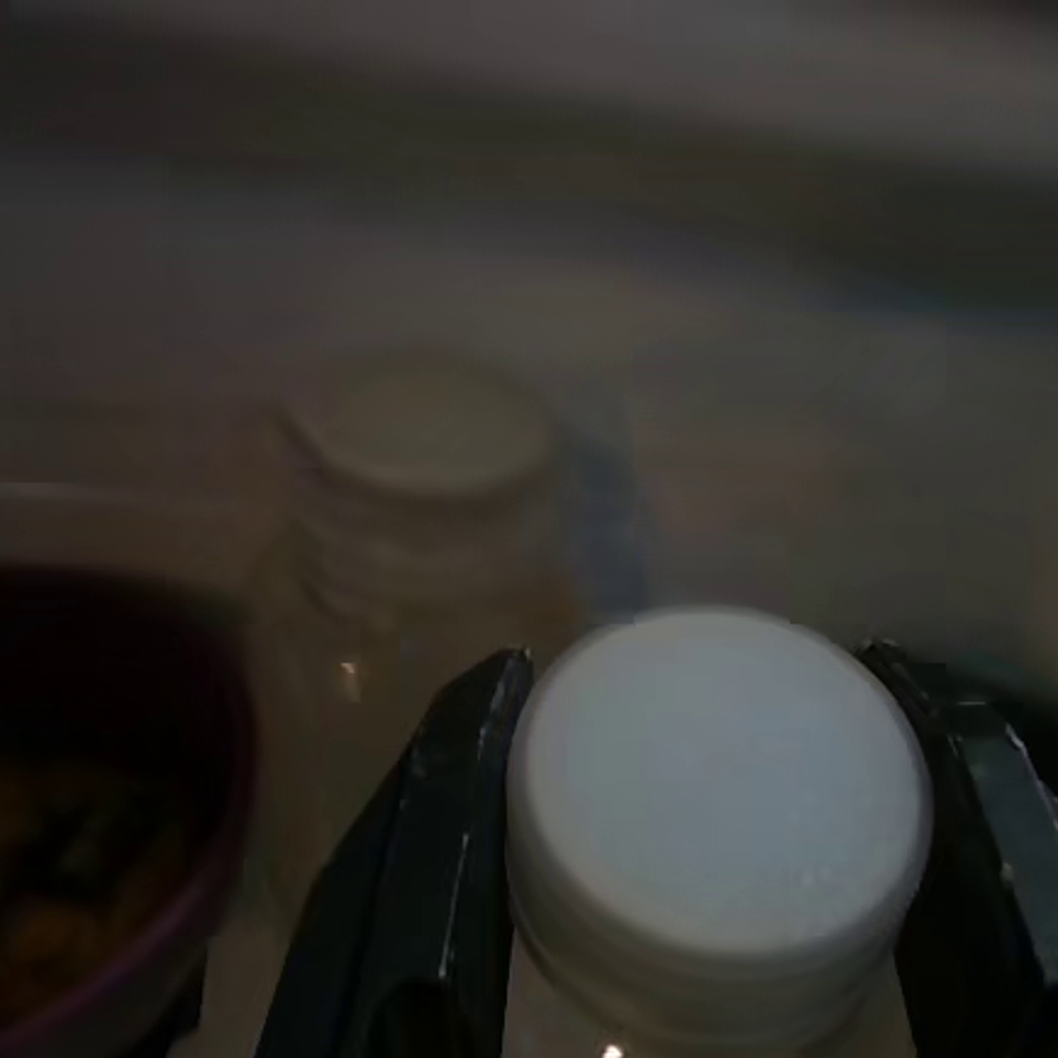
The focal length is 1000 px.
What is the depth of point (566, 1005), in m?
0.081
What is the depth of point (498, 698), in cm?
8.8
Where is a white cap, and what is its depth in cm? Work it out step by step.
Position in the image: (722, 793)
Opposite edges: (719, 610), (719, 1042)
Size in pixels = 1042 − 610 = 432 px
True size ≈ 3.7 cm
Depth = focal length × true size / size in pixels = 1000 × 3.7 / 432 = 8.6 cm
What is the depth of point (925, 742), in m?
0.085
